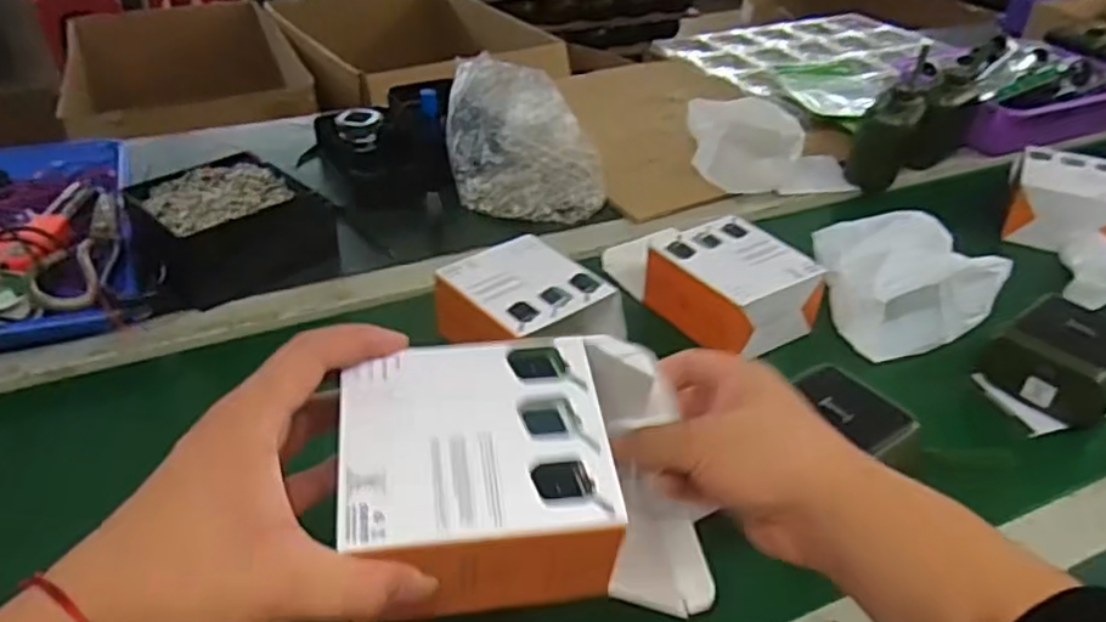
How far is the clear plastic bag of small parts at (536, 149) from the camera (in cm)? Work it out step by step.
Edge pixels: (525, 65), (525, 221)
Actual size ≈ 16.8 cm
Size in the image = 221 - 65 = 156 px
Focal length ≈ 780 px
Depth = focal length · actual size / size in the image = 780 · 16.8 / 156 = 84.0 cm
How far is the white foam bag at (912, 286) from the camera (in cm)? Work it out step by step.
Edge pixels: (816, 260), (1012, 260)
Actual size ≈ 17.2 cm
Size in the image = 1012 - 816 = 196 px
Depth = focal length · actual size / size in the image = 780 · 17.2 / 196 = 68.4 cm
